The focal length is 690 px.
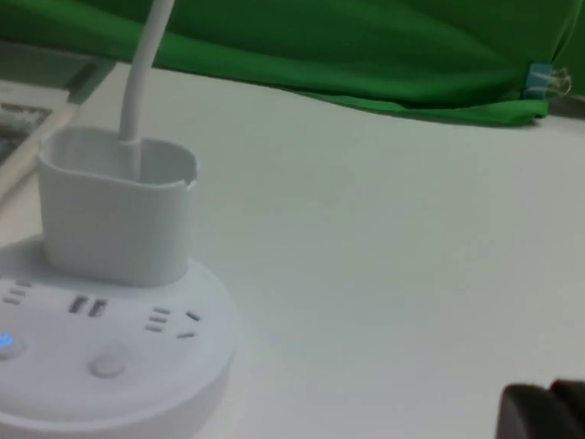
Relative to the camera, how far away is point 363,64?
1.942 ft

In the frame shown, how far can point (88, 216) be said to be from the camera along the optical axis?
30.4 cm

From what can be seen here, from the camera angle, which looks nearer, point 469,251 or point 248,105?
point 469,251

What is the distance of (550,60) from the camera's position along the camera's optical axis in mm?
569

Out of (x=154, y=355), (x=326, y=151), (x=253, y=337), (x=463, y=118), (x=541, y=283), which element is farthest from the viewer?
(x=463, y=118)

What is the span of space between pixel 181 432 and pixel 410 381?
11.4 centimetres

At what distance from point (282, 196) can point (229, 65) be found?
0.191 m

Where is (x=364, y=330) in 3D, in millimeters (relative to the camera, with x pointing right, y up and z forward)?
(37, -57, 355)

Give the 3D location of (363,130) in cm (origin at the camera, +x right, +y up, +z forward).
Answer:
(5.7, 7.1, 55.6)

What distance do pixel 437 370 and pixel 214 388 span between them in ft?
0.380

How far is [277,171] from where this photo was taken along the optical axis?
0.482 metres

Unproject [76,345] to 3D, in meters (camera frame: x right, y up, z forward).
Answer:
(-0.088, -0.051, 0.282)

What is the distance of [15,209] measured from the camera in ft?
1.317

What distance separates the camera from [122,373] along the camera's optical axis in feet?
0.893

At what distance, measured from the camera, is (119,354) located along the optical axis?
28.1 cm

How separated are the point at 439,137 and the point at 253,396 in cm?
32.5

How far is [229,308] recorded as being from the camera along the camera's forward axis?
318mm

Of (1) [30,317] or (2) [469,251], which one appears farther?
(2) [469,251]

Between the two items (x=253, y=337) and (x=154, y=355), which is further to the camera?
(x=253, y=337)

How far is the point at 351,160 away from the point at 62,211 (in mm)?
253

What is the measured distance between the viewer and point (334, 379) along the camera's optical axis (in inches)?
12.71

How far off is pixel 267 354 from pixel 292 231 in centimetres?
10.8

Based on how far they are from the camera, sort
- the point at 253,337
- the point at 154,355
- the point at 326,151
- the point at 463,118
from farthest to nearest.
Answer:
the point at 463,118 > the point at 326,151 > the point at 253,337 > the point at 154,355
